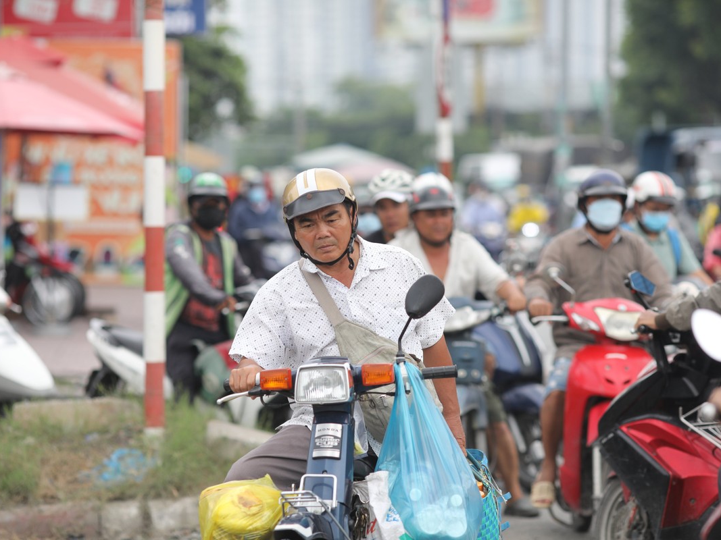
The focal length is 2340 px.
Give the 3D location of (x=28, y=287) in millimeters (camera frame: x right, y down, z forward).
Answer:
(-3927, 212, 27676)

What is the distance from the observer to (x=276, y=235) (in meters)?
32.8

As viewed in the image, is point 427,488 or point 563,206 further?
point 563,206

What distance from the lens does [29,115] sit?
22.9 m

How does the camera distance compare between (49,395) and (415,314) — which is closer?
(415,314)

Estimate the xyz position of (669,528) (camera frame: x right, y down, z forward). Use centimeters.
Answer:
(119, 99, 899)

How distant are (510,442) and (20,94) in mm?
11631

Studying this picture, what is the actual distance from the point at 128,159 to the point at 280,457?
1206 inches

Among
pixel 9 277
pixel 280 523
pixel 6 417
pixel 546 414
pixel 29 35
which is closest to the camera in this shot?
pixel 280 523

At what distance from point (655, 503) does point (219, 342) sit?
650 centimetres

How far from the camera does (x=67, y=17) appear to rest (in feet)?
108

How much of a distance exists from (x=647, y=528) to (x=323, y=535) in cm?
358

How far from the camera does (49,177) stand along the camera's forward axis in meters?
35.9

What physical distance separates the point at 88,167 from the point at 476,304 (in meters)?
25.6

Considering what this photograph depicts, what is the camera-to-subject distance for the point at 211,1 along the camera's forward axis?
2395 inches

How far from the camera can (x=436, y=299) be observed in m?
6.94

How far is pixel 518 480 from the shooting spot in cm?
1317

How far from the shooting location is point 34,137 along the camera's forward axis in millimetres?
35860

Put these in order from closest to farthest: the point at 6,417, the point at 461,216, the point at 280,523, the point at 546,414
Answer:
the point at 280,523, the point at 546,414, the point at 6,417, the point at 461,216

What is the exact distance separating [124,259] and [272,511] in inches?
1308

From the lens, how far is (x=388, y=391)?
24.4ft

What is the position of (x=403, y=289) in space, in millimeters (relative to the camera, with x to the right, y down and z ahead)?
(143, 66, 7774)

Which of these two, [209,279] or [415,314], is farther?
[209,279]
